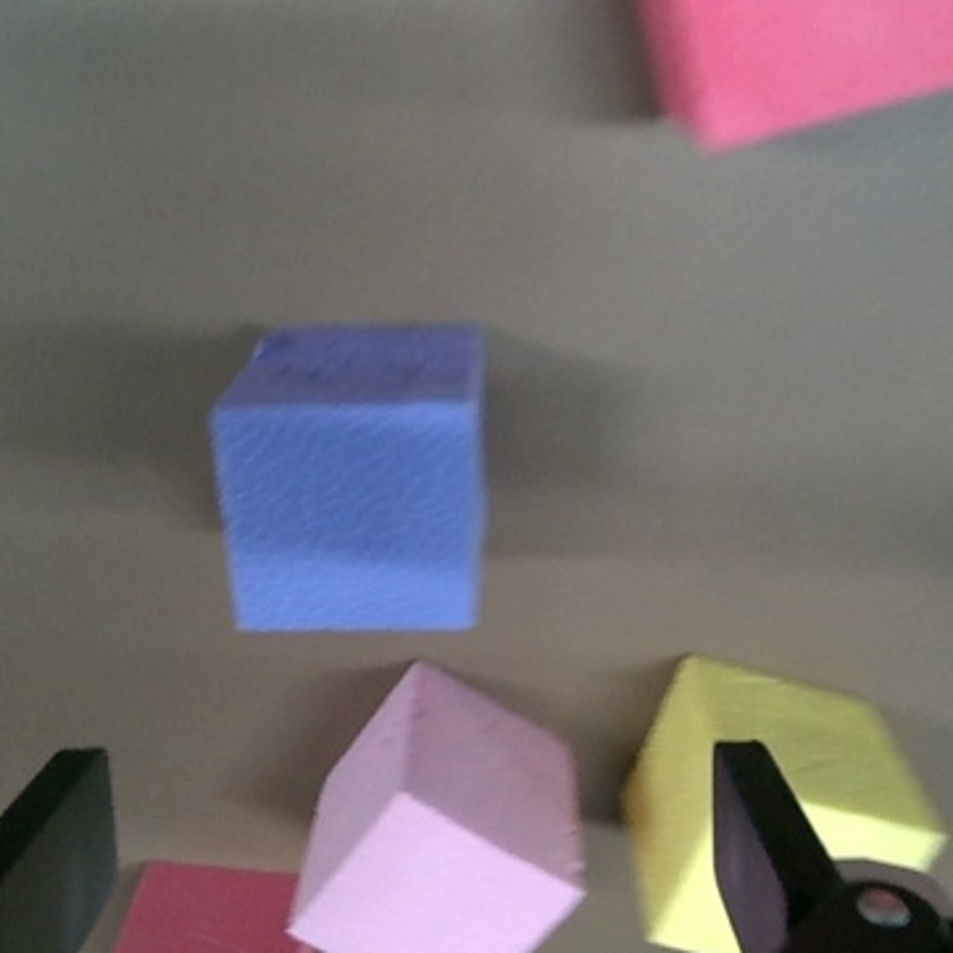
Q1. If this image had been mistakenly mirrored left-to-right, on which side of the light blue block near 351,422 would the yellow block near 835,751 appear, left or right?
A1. left

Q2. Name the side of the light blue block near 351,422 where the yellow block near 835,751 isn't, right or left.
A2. left

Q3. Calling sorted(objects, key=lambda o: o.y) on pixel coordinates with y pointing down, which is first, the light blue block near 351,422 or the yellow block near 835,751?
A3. the light blue block

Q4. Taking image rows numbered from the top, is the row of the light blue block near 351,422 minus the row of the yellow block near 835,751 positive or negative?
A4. negative

